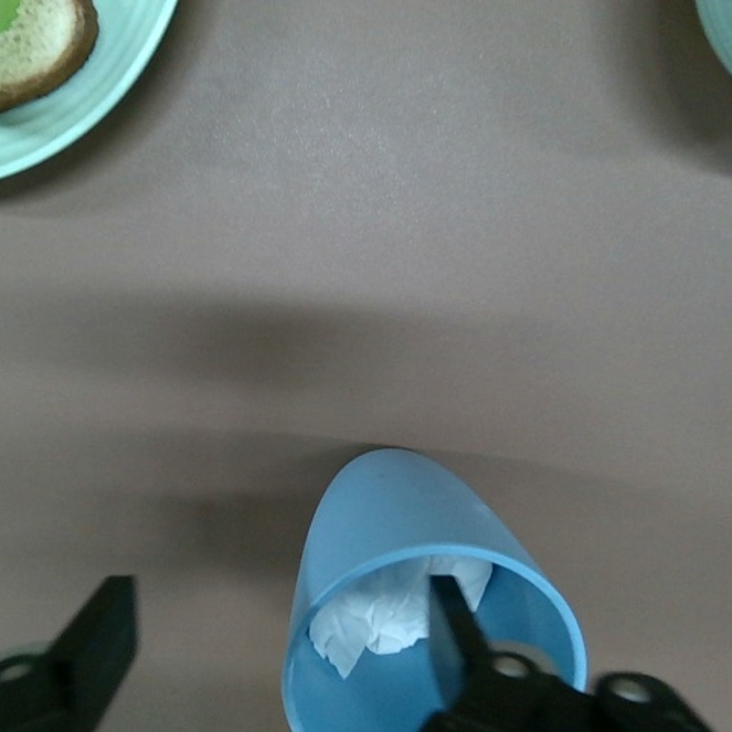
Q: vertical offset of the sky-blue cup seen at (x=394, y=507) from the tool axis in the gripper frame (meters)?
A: Up by 0.022 m.
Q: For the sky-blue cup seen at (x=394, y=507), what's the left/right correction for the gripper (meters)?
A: Right by 0.032 m.
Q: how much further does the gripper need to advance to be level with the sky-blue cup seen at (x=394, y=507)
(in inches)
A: 0.4 in.
